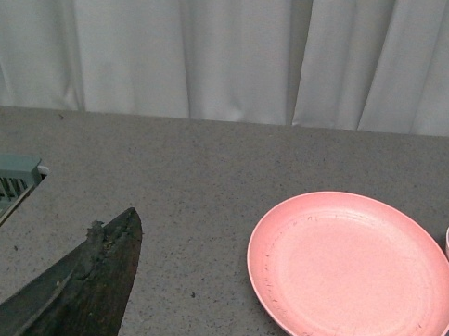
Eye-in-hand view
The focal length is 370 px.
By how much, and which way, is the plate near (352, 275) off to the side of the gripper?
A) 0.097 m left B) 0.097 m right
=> B
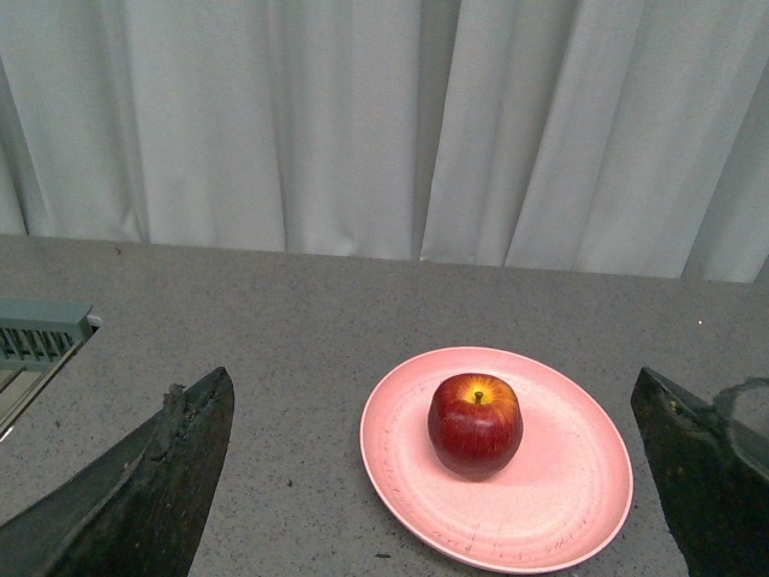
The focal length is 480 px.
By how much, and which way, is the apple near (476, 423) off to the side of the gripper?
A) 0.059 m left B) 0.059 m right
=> B
